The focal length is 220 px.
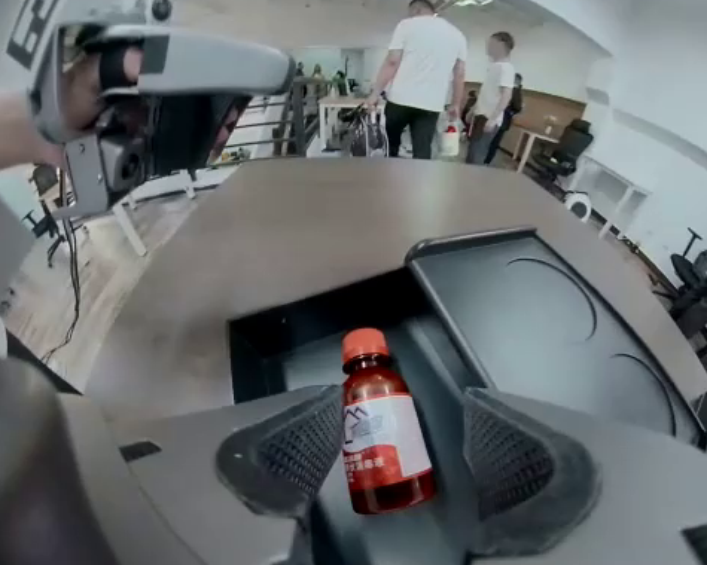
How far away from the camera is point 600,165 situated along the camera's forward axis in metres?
1.503

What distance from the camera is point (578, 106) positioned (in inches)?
72.08

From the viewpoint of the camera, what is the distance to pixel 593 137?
1662mm

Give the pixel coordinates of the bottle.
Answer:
(380,427)

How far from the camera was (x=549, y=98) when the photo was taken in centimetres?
231.9

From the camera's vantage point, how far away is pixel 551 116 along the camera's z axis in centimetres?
237.7
